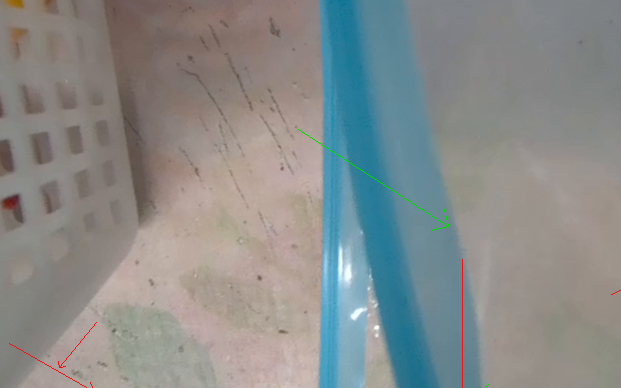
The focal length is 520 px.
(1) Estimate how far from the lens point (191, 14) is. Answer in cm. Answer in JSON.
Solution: {"value_cm": 17.5}
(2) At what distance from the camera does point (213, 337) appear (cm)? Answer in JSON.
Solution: {"value_cm": 19.9}
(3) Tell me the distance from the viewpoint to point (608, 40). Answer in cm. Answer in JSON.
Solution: {"value_cm": 13.1}
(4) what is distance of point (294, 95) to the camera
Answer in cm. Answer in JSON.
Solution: {"value_cm": 16.9}
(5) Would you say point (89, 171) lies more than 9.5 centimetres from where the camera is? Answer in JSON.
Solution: {"value": true}
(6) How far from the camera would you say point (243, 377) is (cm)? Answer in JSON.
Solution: {"value_cm": 19.8}
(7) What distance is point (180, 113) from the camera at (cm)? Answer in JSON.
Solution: {"value_cm": 18.4}
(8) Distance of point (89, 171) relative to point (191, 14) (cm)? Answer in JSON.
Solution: {"value_cm": 5.2}
